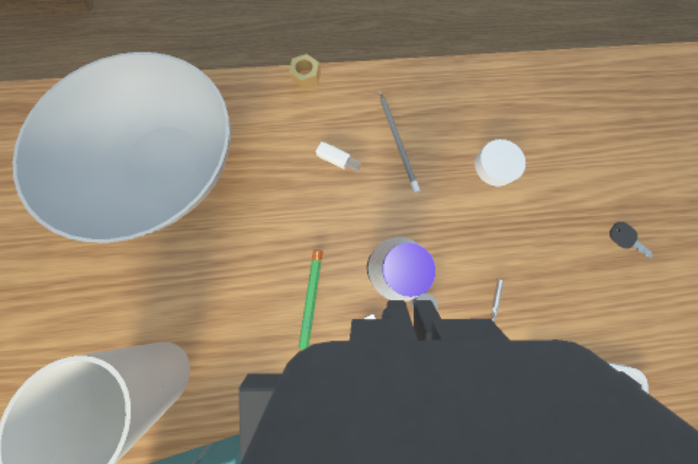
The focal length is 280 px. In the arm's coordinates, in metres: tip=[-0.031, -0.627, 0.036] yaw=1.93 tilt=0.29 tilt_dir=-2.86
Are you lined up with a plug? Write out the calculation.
Plug: at (337, 157)
Where the gripper would land: (390, 298)
Error right in the picture ≈ -0.047 m
Error up in the picture ≈ 0.137 m
Picture right, in the arm's axes = (cos(yaw), sin(yaw)) = (cos(1.93), sin(1.93)) = (-0.352, 0.936)
Picture up, in the arm's axes = (-sin(yaw), cos(yaw)) = (-0.936, -0.352)
Move = error right · picture right + error up · picture up = -0.047 · (-0.352, 0.936) + 0.137 · (-0.936, -0.352) = (-0.112, -0.092) m
Target = tip + move = (-0.031, -0.627) + (-0.112, -0.092) = (-0.143, -0.719) m
Length of the move = √((-0.112)² + (-0.092)²) = 0.145 m
Lined up (within 0.02 m)? 0.145 ≥ 0.02, so no
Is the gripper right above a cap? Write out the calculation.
Cap: at (499, 163)
Where the gripper would land: (390, 298)
Error right in the picture ≈ 0.131 m
Error up in the picture ≈ 0.130 m
Picture right, in the arm's axes = (cos(yaw), sin(yaw)) = (cos(1.93), sin(1.93)) = (-0.352, 0.936)
Picture up, in the arm's axes = (-sin(yaw), cos(yaw)) = (-0.936, -0.352)
Move = error right · picture right + error up · picture up = 0.131 · (-0.352, 0.936) + 0.130 · (-0.936, -0.352) = (-0.168, 0.077) m
Target = tip + move = (-0.031, -0.627) + (-0.168, 0.077) = (-0.199, -0.550) m
Length of the move = √((-0.168)² + 0.077²) = 0.185 m
Lined up (within 0.02 m)? 0.185 ≥ 0.02, so no
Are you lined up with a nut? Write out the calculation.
Nut: at (305, 65)
Where the gripper would land: (390, 298)
Error right in the picture ≈ -0.089 m
Error up in the picture ≈ 0.260 m
Picture right, in the arm's axes = (cos(yaw), sin(yaw)) = (cos(1.93), sin(1.93)) = (-0.352, 0.936)
Picture up, in the arm's axes = (-sin(yaw), cos(yaw)) = (-0.936, -0.352)
Move = error right · picture right + error up · picture up = -0.089 · (-0.352, 0.936) + 0.260 · (-0.936, -0.352) = (-0.212, -0.175) m
Target = tip + move = (-0.031, -0.627) + (-0.212, -0.175) = (-0.243, -0.802) m
Length of the move = √((-0.212)² + (-0.175)²) = 0.275 m
Lined up (within 0.02 m)? 0.275 ≥ 0.02, so no
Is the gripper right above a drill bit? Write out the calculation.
Drill bit: at (497, 299)
Where the gripper would land: (390, 298)
Error right in the picture ≈ 0.117 m
Error up in the picture ≈ -0.012 m
Picture right, in the arm's axes = (cos(yaw), sin(yaw)) = (cos(1.93), sin(1.93)) = (-0.352, 0.936)
Picture up, in the arm's axes = (-sin(yaw), cos(yaw)) = (-0.936, -0.352)
Move = error right · picture right + error up · picture up = 0.117 · (-0.352, 0.936) + (-0.012) · (-0.936, -0.352) = (-0.030, 0.114) m
Target = tip + move = (-0.031, -0.627) + (-0.030, 0.114) = (-0.061, -0.513) m
Length of the move = √((-0.030)² + 0.114²) = 0.118 m
Lined up (within 0.02 m)? 0.118 ≥ 0.02, so no
